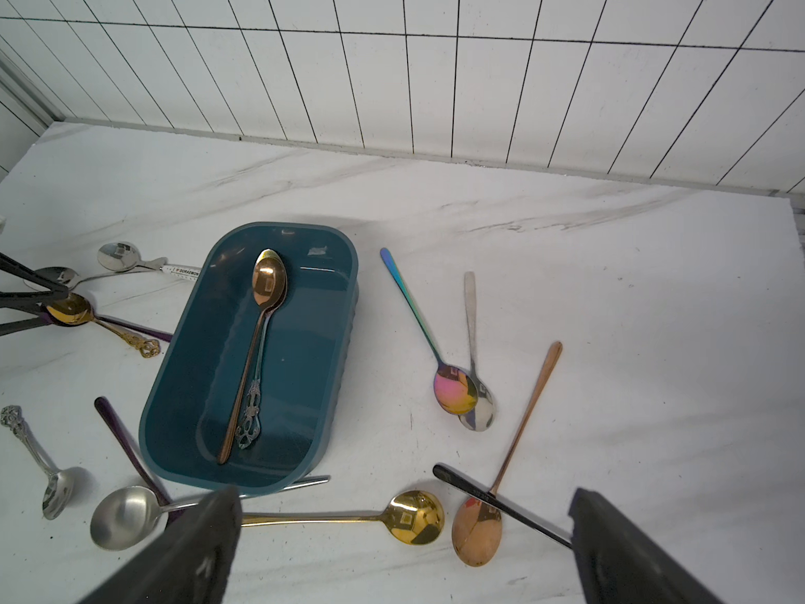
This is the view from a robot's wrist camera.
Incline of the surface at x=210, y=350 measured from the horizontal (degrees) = 79
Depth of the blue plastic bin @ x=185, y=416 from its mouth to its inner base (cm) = 6.2
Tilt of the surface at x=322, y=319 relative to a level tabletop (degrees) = 1
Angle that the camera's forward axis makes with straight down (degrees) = 28
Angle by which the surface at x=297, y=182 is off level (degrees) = 0
